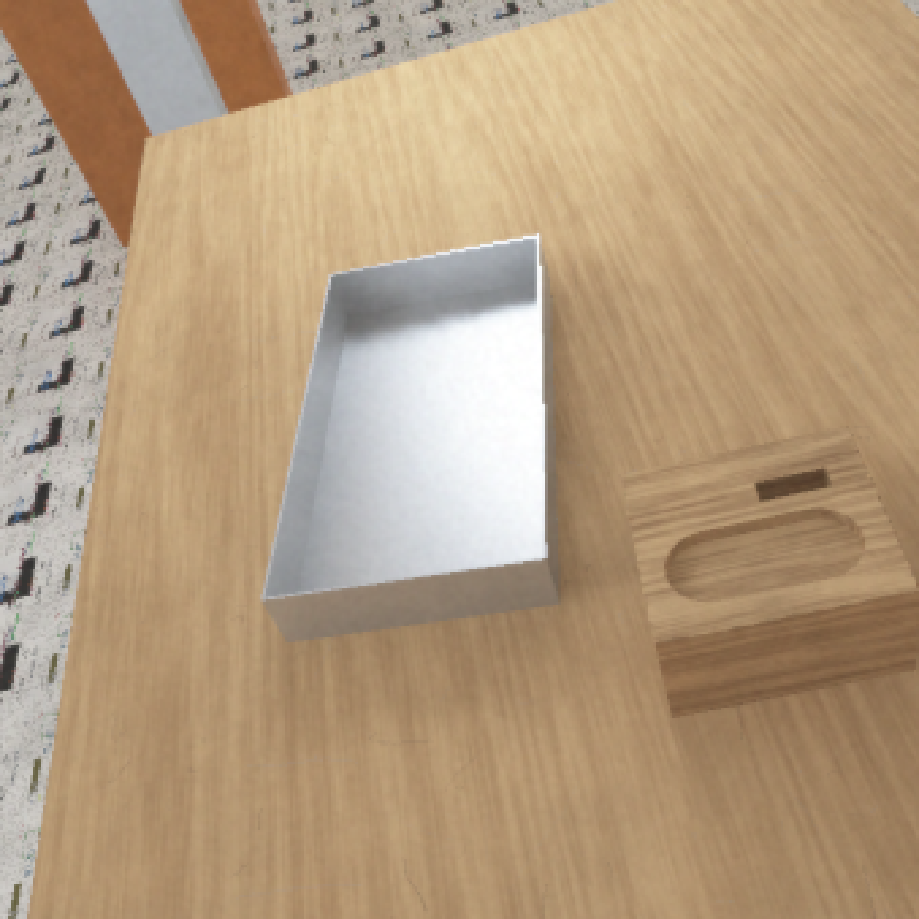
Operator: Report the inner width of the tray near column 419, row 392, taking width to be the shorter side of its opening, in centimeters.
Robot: 14
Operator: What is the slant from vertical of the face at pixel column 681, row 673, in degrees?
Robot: 0
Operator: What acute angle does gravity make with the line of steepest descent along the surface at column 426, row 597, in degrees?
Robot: 0
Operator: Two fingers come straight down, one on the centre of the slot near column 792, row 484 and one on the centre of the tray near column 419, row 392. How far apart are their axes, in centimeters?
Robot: 24
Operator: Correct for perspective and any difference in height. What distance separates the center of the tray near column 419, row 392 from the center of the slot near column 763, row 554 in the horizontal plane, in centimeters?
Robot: 25
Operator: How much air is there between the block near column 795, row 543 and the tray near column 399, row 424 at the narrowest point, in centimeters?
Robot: 4
